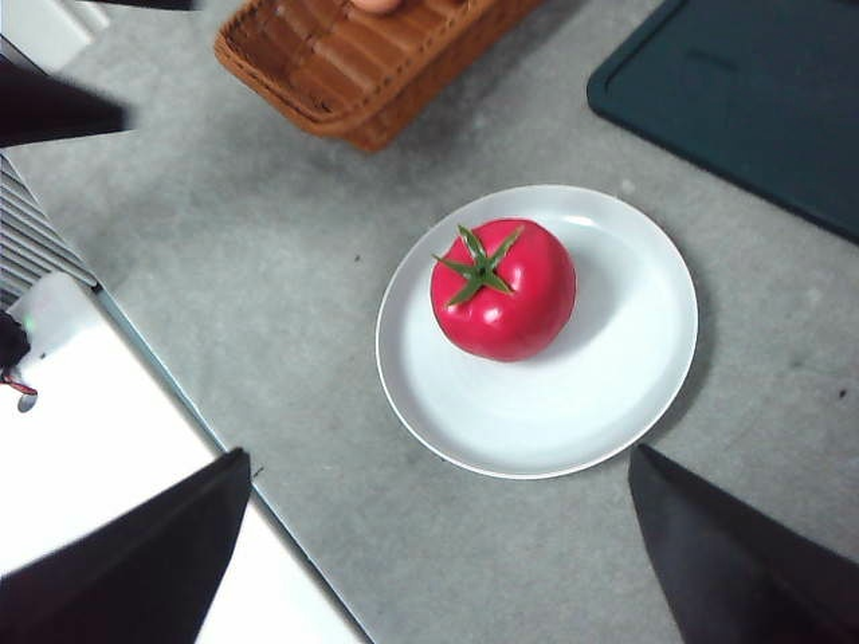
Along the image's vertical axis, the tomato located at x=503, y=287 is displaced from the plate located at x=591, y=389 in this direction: up.
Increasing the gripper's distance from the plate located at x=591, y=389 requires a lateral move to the left.
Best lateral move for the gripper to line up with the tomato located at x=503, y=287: right.
